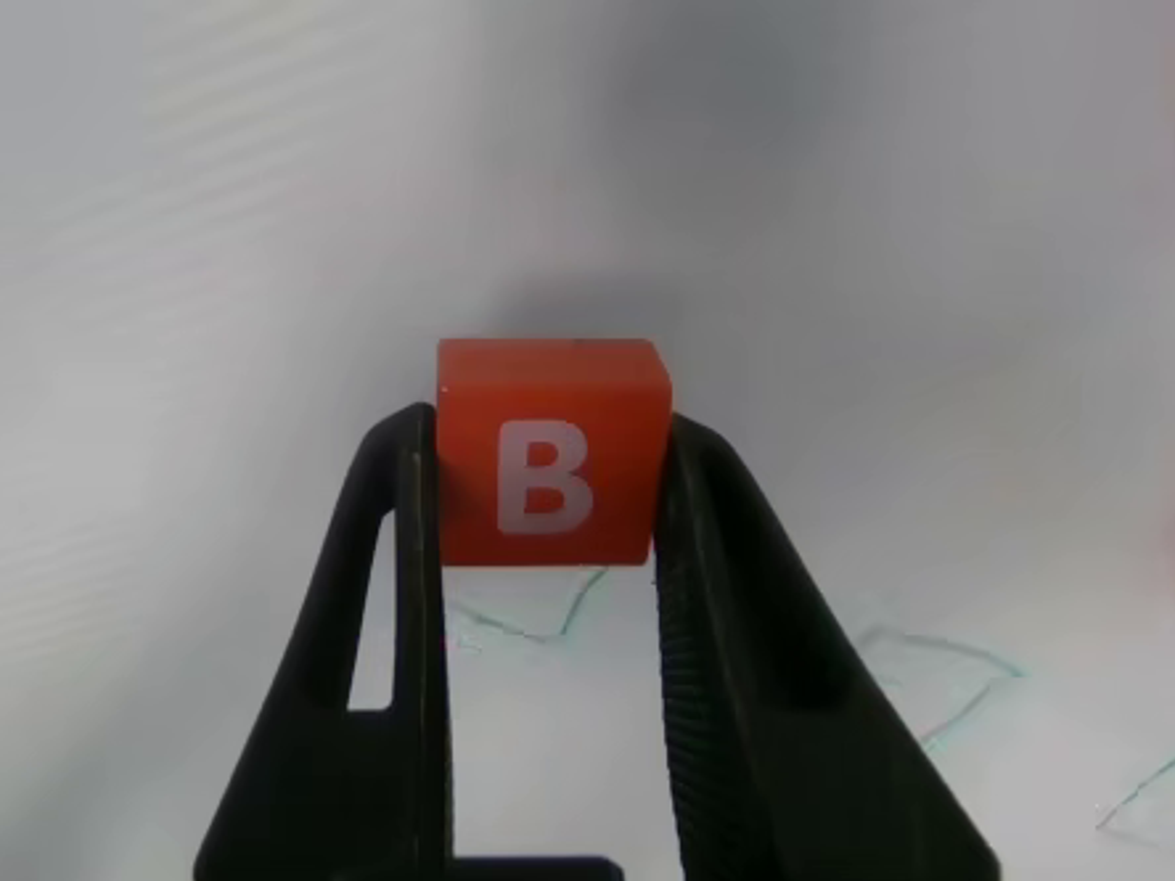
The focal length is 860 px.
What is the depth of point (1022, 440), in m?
0.181
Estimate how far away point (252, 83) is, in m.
0.146
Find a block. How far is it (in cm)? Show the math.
Pixel: (549, 406)
Opposite edges: (437, 452), (662, 452)
Span in pixels = 662 − 437 = 225 px
Actual span ≈ 3.0 cm
Depth = focal length × actual span ÷ span in pixels = 860 × 3.0 ÷ 225 = 11.5 cm
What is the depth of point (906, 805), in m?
0.070
